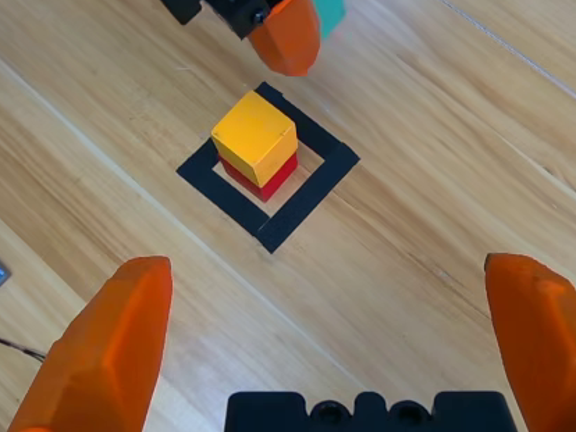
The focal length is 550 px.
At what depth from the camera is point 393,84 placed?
443 millimetres

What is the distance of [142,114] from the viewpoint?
448 millimetres

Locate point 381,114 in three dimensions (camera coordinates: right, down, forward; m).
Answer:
(0.075, -0.080, 0.437)

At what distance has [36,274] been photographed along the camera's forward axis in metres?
0.416

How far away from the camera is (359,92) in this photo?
443mm

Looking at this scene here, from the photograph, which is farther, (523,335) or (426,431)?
(523,335)

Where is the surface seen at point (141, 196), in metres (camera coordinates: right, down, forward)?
(-0.114, -0.015, 0.429)

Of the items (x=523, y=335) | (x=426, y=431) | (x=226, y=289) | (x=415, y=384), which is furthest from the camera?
(x=226, y=289)

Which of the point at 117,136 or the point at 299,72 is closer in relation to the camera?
the point at 299,72

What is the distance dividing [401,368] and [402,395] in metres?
0.018

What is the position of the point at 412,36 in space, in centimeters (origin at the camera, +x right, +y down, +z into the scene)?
(10.3, -14.8, 45.4)

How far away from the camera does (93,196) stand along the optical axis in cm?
43.1

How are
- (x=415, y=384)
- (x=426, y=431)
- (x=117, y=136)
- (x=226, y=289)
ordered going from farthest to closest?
(x=117, y=136) > (x=226, y=289) > (x=415, y=384) > (x=426, y=431)

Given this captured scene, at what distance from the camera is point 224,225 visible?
1.374 ft

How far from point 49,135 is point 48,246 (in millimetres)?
92

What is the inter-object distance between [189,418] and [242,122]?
0.686ft

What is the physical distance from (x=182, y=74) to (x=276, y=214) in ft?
0.470

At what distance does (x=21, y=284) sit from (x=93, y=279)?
0.056 meters

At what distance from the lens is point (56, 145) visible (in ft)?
1.458

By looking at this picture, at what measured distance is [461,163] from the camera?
0.422 metres

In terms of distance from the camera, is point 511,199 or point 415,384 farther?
point 511,199

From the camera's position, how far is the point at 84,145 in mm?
443

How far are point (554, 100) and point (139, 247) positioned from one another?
1.135 ft
